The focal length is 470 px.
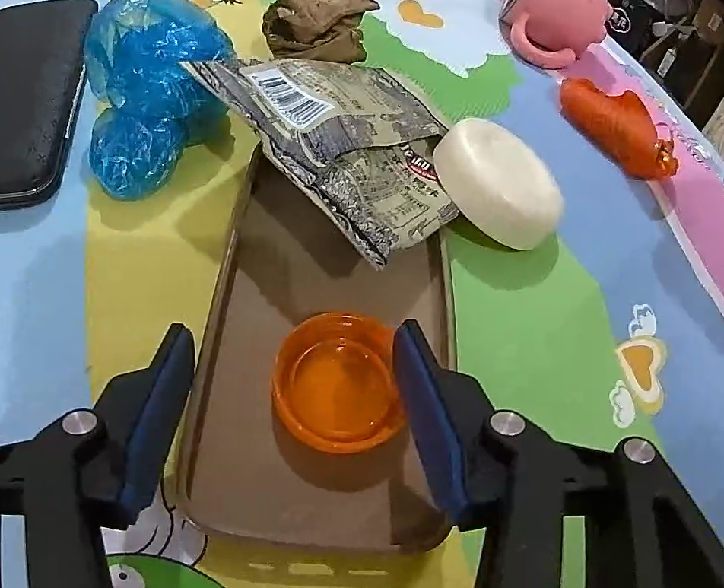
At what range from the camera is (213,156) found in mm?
179

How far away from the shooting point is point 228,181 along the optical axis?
17.4 centimetres

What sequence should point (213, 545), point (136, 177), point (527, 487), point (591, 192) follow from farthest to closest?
point (591, 192), point (136, 177), point (213, 545), point (527, 487)

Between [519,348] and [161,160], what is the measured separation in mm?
147

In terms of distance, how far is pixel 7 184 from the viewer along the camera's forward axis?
0.444 feet

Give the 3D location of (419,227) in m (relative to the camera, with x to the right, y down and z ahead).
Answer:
(0.019, -0.021, 0.154)

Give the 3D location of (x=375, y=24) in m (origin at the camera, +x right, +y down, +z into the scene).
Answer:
(0.013, -0.168, 0.263)

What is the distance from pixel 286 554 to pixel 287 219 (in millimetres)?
113

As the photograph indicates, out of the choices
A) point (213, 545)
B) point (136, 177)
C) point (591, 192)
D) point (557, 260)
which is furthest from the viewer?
point (591, 192)

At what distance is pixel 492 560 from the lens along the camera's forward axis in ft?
0.185

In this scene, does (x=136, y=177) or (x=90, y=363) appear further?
(x=136, y=177)

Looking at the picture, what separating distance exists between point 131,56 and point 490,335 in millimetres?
166

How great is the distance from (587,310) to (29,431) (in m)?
0.205

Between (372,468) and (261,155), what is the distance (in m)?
0.125

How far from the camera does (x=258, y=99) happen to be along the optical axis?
0.143 meters

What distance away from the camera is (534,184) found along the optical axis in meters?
0.182

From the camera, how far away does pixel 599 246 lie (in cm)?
20.2

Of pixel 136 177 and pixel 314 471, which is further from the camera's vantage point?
pixel 136 177

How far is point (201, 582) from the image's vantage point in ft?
0.340

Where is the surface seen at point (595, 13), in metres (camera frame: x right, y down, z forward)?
(0.180, -0.191, 0.267)

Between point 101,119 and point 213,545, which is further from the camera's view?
point 101,119

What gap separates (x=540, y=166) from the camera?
0.627ft

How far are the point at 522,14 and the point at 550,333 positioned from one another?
24.1 centimetres
